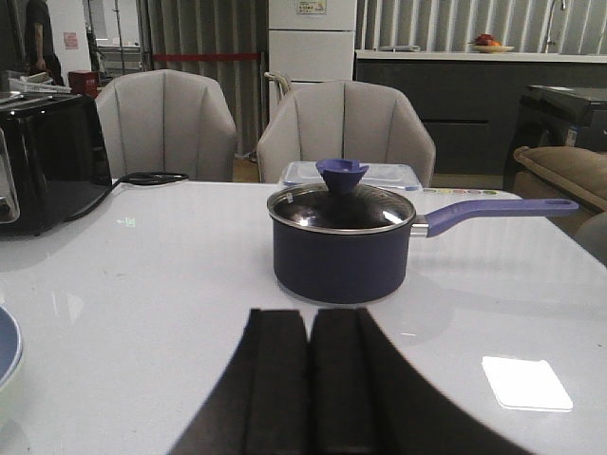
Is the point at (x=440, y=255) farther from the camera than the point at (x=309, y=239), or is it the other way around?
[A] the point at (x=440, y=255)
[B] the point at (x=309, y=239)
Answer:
[A] the point at (x=440, y=255)
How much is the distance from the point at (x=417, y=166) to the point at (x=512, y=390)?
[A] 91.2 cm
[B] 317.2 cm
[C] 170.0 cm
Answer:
[A] 91.2 cm
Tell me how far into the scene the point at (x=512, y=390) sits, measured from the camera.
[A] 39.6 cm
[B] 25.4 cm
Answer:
[A] 39.6 cm
